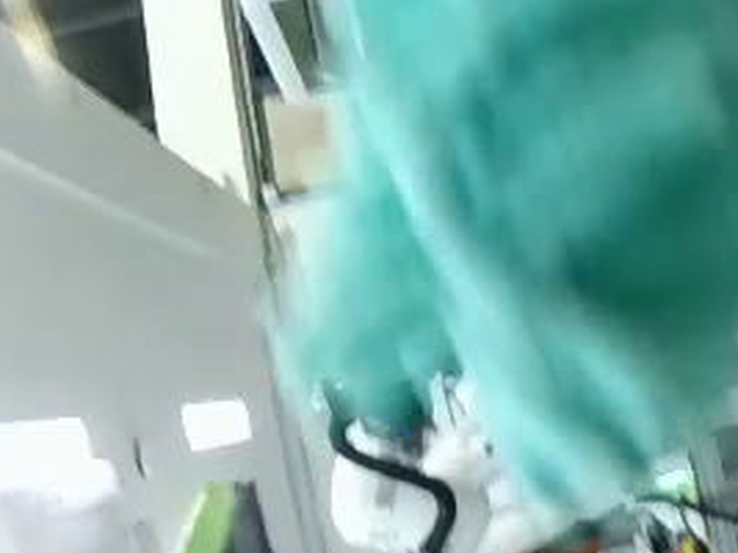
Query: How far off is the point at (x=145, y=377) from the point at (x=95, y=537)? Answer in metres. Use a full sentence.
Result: As the crow flies, the point at (x=95, y=537) to the point at (x=145, y=377) is 0.92 m.
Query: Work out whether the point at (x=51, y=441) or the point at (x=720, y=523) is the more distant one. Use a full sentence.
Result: Looking at the point at (x=51, y=441) and the point at (x=720, y=523), the one further back is the point at (x=51, y=441).
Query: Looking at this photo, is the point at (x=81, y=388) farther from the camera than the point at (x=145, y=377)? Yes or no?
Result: No.
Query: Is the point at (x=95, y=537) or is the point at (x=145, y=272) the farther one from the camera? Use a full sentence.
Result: For the point at (x=95, y=537) versus the point at (x=145, y=272), the deeper object is the point at (x=145, y=272).
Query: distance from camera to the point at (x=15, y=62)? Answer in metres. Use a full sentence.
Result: The range from the camera to the point at (x=15, y=62) is 3.35 m.
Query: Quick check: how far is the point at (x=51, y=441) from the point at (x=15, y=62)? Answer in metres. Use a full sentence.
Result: As the crow flies, the point at (x=51, y=441) to the point at (x=15, y=62) is 1.32 m.
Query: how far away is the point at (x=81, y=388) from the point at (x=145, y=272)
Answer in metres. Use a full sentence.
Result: The point at (x=145, y=272) and the point at (x=81, y=388) sit about 0.94 m from each other.
